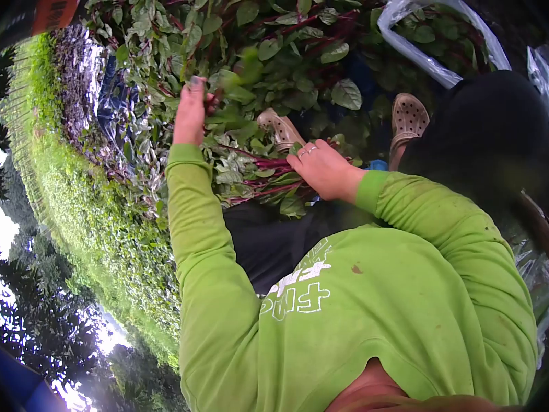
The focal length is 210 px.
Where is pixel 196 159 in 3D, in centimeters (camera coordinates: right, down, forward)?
(-13.2, -7.8, 33.2)

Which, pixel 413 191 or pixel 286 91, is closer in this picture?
pixel 413 191

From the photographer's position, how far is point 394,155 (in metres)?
0.473

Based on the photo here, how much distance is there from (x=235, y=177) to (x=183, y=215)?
25.4 cm

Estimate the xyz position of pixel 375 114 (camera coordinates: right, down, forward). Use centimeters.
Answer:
(27.4, -24.8, 48.5)

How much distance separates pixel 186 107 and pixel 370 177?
1.087 ft

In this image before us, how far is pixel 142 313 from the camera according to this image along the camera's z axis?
4.715 meters

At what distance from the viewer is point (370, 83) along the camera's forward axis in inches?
17.24

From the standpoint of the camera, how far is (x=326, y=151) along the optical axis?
0.385 meters

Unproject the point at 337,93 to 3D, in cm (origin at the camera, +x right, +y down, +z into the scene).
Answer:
(16.4, -29.4, 47.6)

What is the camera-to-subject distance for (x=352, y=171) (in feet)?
1.117

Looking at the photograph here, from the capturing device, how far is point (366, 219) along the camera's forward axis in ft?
1.146

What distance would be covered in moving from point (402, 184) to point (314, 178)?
0.175 metres

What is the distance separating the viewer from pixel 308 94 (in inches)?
20.21

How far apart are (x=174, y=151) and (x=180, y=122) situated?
5.3 centimetres

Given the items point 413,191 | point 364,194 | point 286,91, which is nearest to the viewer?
point 413,191

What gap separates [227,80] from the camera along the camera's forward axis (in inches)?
12.29

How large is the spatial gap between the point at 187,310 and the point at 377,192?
315 millimetres

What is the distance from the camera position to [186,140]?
32.3 cm

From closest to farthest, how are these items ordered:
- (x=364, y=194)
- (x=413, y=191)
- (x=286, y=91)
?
(x=413, y=191) → (x=364, y=194) → (x=286, y=91)

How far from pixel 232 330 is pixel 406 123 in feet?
1.848

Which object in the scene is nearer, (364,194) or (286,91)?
(364,194)
